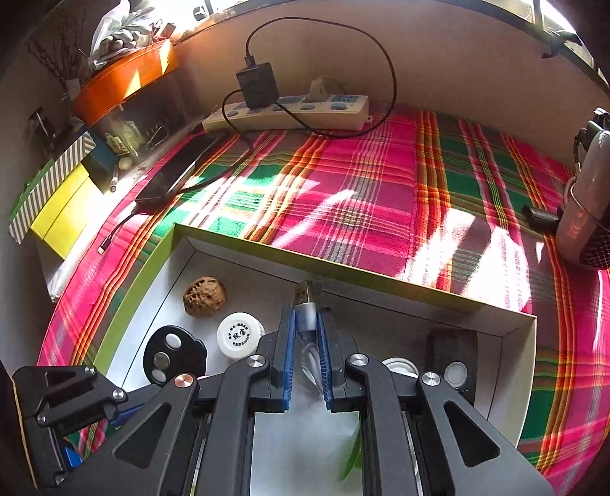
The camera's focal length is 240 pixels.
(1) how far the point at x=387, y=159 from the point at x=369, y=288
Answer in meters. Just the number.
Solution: 0.156
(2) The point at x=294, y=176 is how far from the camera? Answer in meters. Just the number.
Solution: 0.211
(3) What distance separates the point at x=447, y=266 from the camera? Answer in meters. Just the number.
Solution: 0.138
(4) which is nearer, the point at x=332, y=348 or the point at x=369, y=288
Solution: point at x=332, y=348
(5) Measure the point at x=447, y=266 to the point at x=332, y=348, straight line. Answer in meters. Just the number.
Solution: 0.105
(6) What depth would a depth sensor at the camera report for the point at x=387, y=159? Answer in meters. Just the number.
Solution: 0.211
